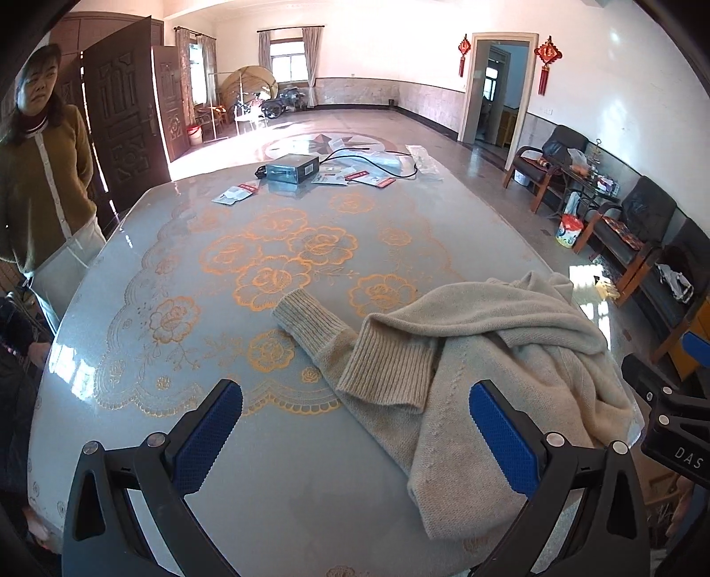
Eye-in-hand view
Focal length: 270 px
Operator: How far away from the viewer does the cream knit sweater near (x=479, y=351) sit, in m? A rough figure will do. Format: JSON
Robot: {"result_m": 0.25}
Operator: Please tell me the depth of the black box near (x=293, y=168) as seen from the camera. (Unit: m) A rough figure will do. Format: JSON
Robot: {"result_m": 0.58}
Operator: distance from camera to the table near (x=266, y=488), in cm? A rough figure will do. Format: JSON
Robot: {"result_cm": 20}
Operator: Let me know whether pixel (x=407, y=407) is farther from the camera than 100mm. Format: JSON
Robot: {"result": true}
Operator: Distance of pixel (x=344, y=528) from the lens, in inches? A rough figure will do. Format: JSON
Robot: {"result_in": 7}
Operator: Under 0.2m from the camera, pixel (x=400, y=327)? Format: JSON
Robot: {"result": false}
